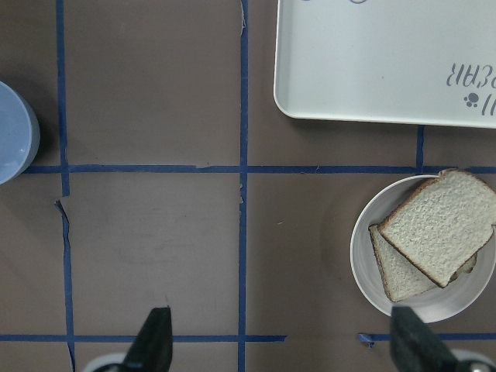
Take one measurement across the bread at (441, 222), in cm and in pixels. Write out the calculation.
Physical size ≈ 13.5 cm
Edge pixels: (408, 259), (481, 180)
Size in the image = √((481 − 408)² + (259 − 180)²) = 108 px
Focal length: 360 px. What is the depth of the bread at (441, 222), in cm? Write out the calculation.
Depth = focal length × physical size ÷ size in the image = 360 × 13.5 ÷ 108 = 45.0 cm
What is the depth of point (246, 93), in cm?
47.9
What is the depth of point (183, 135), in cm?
48.2
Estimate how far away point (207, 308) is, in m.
0.502
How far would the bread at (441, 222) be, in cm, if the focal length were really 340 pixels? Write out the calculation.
Depth = focal length × physical size ÷ size in the image = 340 × 13.5 ÷ 108 = 42.5 cm
